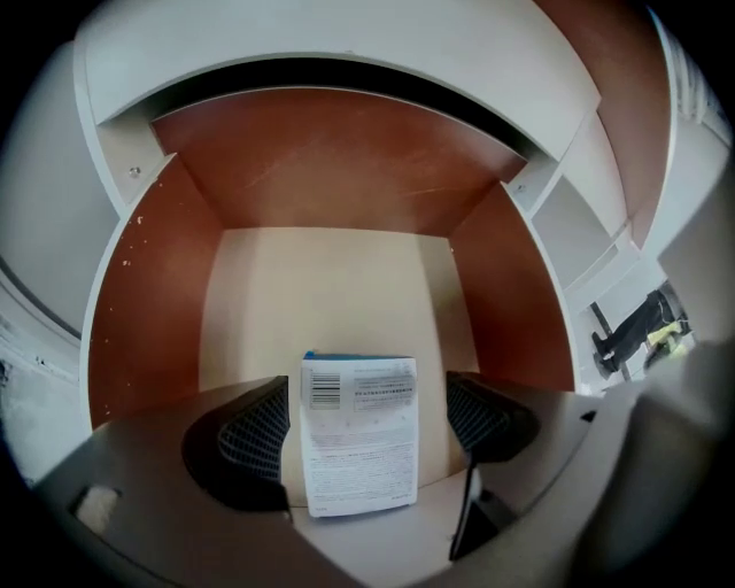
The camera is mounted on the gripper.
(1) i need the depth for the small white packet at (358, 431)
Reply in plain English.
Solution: Roughly 4.7 inches.
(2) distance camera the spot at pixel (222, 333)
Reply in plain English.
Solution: The camera is 5.5 inches from the spot at pixel (222, 333).
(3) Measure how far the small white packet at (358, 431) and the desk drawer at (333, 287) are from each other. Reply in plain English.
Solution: Somewhere around 5.4 inches.
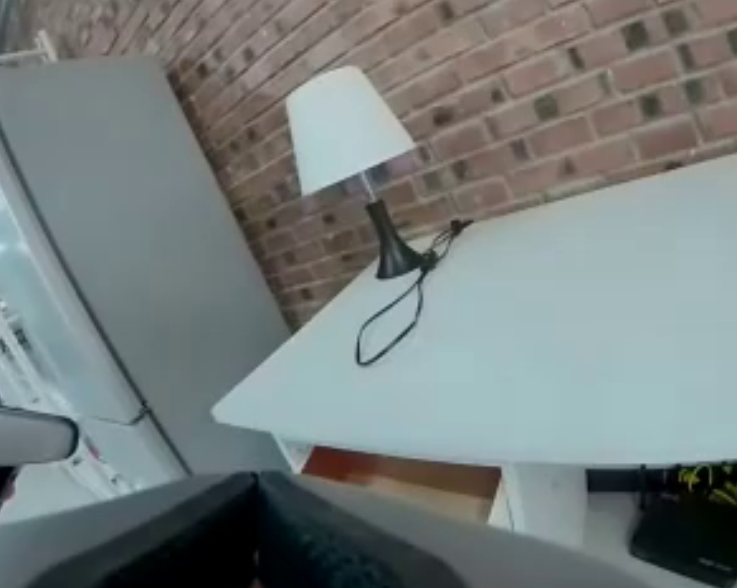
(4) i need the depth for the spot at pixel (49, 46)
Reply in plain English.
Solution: Roughly 39.6 inches.
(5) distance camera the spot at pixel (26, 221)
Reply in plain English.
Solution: The camera is 21.1 inches from the spot at pixel (26, 221).
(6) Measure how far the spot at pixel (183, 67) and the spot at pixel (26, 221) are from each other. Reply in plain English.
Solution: Somewhere around 26.2 inches.
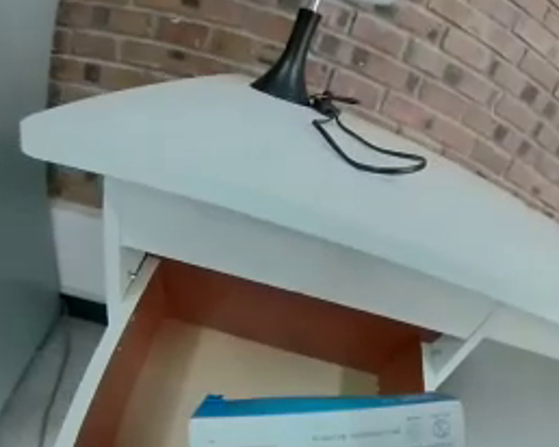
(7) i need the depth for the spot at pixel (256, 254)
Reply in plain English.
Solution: Roughly 9.1 inches.
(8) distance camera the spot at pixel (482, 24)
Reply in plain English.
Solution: The camera is 23.7 inches from the spot at pixel (482, 24).
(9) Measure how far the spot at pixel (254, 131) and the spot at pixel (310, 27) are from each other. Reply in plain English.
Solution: Somewhere around 12.6 inches.
